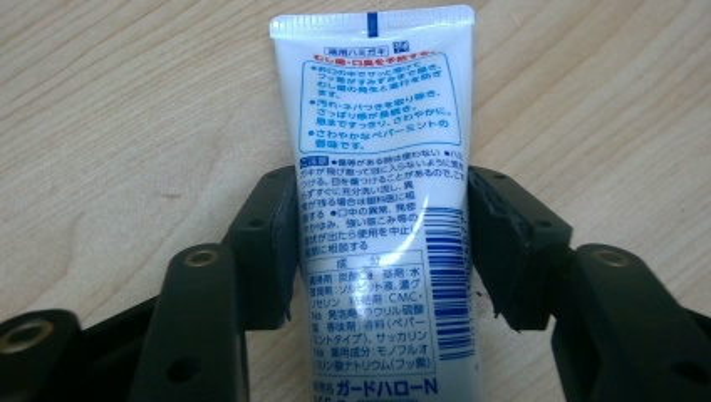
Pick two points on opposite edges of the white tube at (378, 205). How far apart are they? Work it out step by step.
Actual size ≈ 4.1 cm
Opposite edges: (299, 207), (467, 203)
Apparent size = sqrt((467 - 299)^2 + (207 - 203)^2) = 168 px
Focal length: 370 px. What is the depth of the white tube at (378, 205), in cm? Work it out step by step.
Depth = focal length * actual size / apparent size = 370 * 4.1 / 168 = 9.0 cm
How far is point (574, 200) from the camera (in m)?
0.112
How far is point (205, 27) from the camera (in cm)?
12.0
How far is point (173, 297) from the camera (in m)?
0.062
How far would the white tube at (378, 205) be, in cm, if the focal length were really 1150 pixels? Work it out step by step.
Depth = focal length * actual size / apparent size = 1150 * 4.1 / 168 = 28.1 cm
